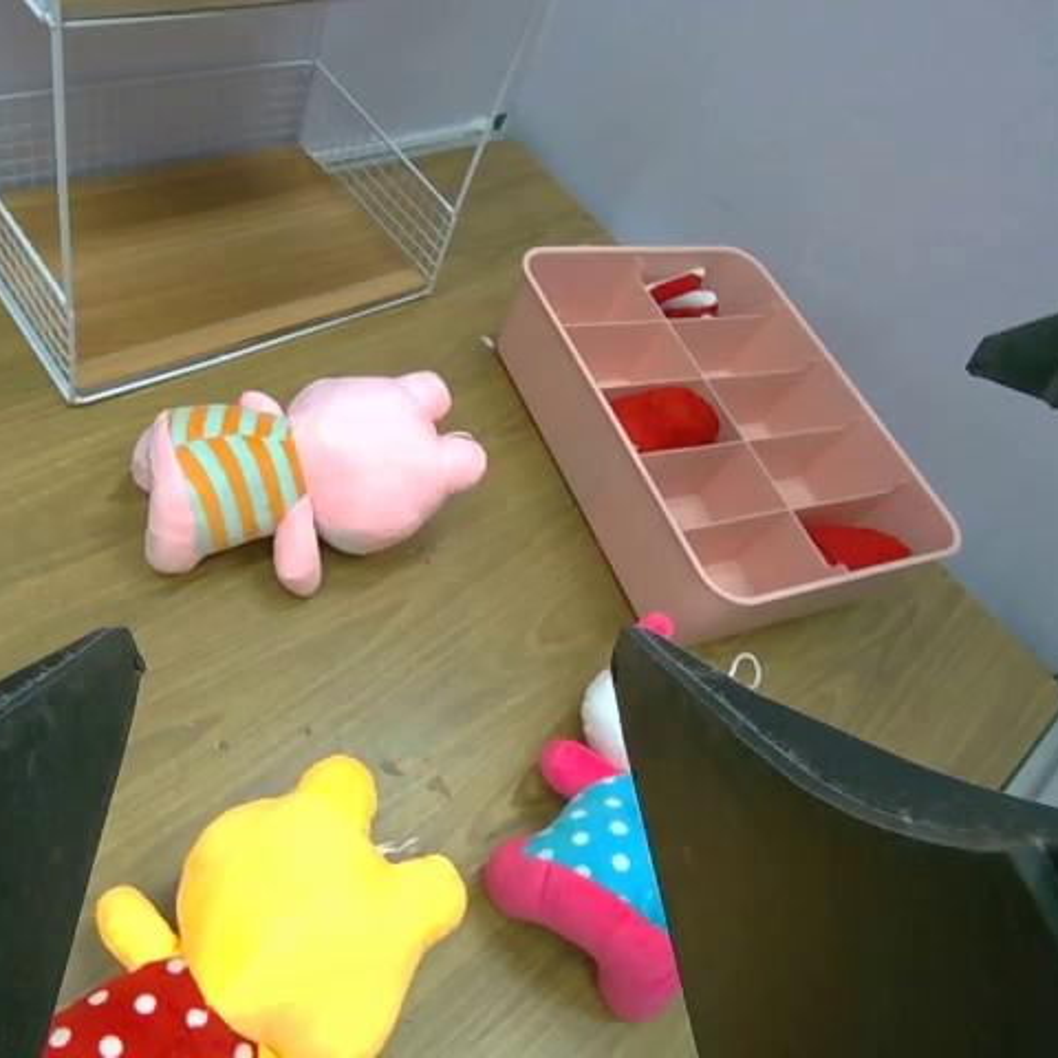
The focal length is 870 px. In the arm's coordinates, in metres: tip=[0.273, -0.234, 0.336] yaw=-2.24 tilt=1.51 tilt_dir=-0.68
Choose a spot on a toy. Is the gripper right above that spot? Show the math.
Toy: pixel (349, 468)
Going straight down, the gripper lands at: (222, 939)
Error right in the picture ≈ 0.039 m
Error up in the picture ≈ 0.247 m
Picture right, in the arm's axes = (cos(yaw), sin(yaw)) = (cos(-2.24), sin(-2.24)) = (-0.620, -0.784)
Picture up, in the arm's axes = (-sin(yaw), cos(yaw)) = (0.784, -0.620)
Move = error right × picture right + error up × picture up = 0.039 × (-0.620, -0.784) + 0.247 × (0.784, -0.620) = (0.169, -0.184) m
Goal = tip + move = (0.273, -0.234) + (0.169, -0.184) = (0.442, -0.418) m
Distance to move = √(0.169² + (-0.184)²) = 0.250 m
Lined up (within 0.02 m)? 0.250 ≥ 0.02, so no
